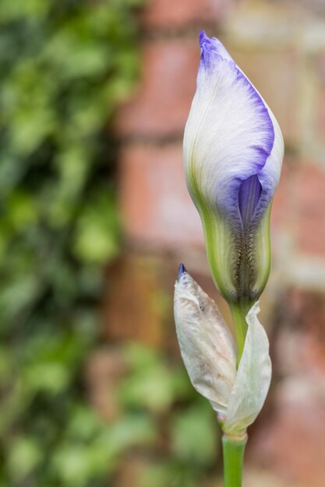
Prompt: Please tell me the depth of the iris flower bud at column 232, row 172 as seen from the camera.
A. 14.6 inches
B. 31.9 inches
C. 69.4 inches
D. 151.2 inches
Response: A.

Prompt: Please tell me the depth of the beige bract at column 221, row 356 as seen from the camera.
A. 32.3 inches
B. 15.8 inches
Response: B.

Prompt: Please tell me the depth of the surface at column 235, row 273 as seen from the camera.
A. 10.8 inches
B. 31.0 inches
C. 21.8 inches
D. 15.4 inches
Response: D.

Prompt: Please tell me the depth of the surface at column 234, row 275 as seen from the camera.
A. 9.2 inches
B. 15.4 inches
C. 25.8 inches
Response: B.

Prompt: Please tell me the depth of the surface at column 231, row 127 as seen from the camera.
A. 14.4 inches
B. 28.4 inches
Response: A.

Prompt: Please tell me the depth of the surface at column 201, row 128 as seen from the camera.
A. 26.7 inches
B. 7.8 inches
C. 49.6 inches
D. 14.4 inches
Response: D.

